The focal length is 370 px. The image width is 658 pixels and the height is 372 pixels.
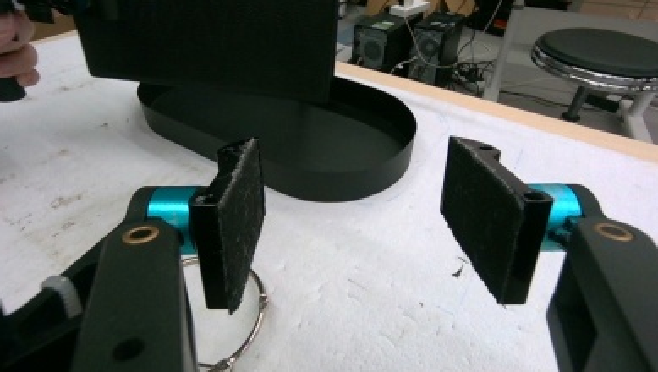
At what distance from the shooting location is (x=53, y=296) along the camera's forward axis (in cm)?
6.7

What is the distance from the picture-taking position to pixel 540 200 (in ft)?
0.244

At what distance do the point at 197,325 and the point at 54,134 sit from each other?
0.278 metres

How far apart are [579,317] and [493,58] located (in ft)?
7.926

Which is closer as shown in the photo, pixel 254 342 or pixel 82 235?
pixel 254 342

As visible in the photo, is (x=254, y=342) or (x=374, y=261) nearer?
(x=254, y=342)

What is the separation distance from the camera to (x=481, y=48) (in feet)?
7.554

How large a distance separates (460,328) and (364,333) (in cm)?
5.5

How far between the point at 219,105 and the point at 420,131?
0.714 ft

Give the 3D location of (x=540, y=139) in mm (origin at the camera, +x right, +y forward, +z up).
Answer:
(207, 360, 46)

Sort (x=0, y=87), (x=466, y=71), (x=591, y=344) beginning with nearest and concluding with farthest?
(x=591, y=344)
(x=0, y=87)
(x=466, y=71)

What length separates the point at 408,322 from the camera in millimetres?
210

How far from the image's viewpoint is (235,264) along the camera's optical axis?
0.088 m

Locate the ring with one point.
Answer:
[249,320]

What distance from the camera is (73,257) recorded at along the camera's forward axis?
24.1 cm

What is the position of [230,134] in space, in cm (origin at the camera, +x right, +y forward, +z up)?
(-9.6, 35.7, 5.0)

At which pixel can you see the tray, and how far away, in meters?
(364, 153), 0.337 meters

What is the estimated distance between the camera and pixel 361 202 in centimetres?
28.8

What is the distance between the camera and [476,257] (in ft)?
0.314
